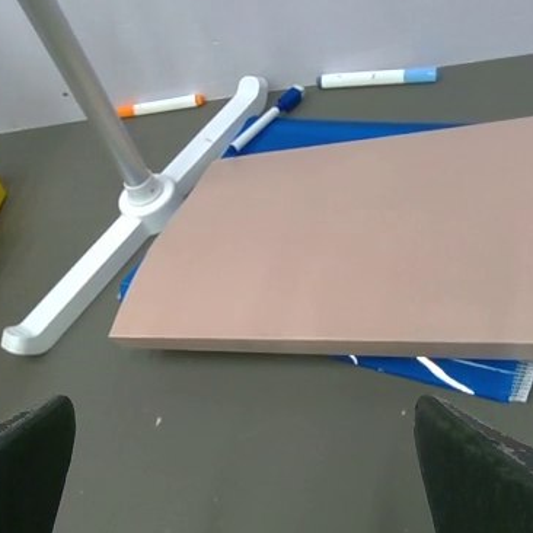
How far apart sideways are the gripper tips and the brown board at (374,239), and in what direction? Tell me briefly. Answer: Roughly 8.7 cm right.
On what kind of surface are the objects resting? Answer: The objects are resting on a flat, dark grey surface beside a pale wall.
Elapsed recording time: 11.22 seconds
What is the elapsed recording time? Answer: The elapsed recording time is 11.22 seconds.
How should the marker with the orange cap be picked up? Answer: Grasp it gently across its barrel.
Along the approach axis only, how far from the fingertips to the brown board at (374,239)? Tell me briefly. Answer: 22.6 cm or so.
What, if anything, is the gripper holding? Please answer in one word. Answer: Nothing
